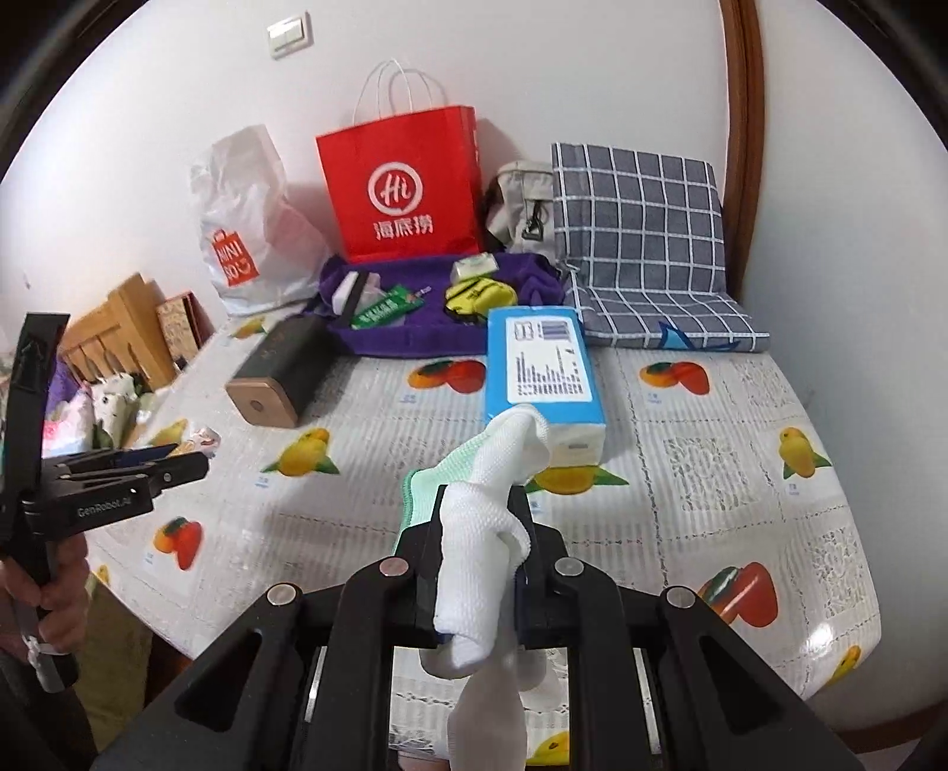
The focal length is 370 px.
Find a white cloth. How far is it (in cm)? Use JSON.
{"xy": [485, 542], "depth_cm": 8.2}
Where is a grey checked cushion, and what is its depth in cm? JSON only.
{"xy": [637, 220], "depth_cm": 42.5}
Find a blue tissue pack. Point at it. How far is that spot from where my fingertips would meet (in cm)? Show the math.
Where the fingertips would meet: at (484, 504), depth ≈ 12.9 cm
Blue tissue pack: at (538, 360), depth ≈ 30.1 cm
Forward = object depth - fingertip depth = 30.1 - 12.9 = 17.2 cm
Right of the fingertips ≈ 4.6 cm
Down from the fingertips ≈ -7.2 cm
Total distance = √(forward² + right² + down²) = √(17.2² + 4.6² + (-7.2)²) = 19.2 cm
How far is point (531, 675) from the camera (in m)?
0.080
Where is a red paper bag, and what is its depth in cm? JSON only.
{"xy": [403, 178], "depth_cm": 45.6}
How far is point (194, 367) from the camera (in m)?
0.473
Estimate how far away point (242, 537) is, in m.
0.259
